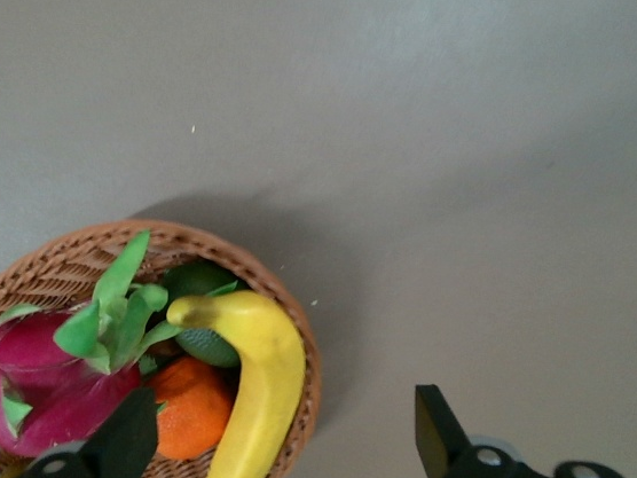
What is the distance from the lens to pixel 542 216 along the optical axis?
14.19 inches

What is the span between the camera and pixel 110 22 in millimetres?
323

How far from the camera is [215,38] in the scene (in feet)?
1.072

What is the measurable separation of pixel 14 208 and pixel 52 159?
0.051m

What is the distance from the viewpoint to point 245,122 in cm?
34.0

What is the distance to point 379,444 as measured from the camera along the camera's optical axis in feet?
1.328

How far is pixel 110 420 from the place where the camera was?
0.126 m

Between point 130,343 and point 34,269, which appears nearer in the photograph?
point 130,343

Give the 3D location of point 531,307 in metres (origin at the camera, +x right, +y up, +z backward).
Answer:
(0.181, -0.059, -0.378)

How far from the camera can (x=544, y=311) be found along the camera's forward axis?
1.242ft

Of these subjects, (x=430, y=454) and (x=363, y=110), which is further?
(x=363, y=110)

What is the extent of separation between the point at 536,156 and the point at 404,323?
0.565ft

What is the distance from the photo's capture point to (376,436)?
15.86 inches

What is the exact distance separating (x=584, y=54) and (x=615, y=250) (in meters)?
0.160

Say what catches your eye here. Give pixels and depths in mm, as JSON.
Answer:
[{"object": "banana", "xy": [253, 392], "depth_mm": 288}]

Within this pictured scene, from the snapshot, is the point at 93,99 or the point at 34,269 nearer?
the point at 34,269

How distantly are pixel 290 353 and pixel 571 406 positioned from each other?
0.933ft

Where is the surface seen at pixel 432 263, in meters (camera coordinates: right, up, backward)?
(0.094, -0.020, -0.368)
